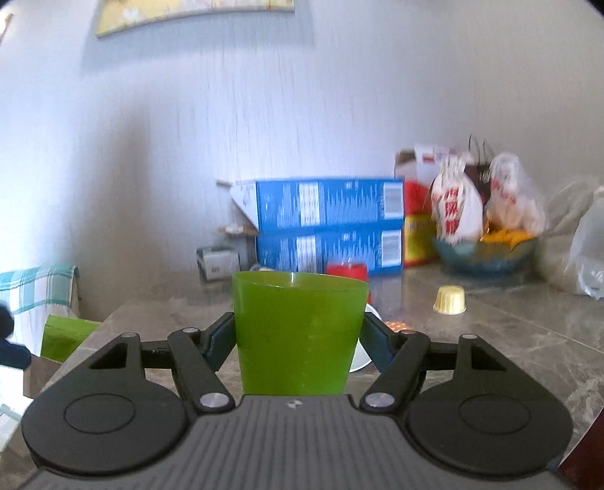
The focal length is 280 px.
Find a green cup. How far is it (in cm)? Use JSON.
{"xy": [298, 332], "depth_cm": 11.0}
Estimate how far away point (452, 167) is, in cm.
50.8
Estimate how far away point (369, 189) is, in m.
0.553
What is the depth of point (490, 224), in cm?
50.9
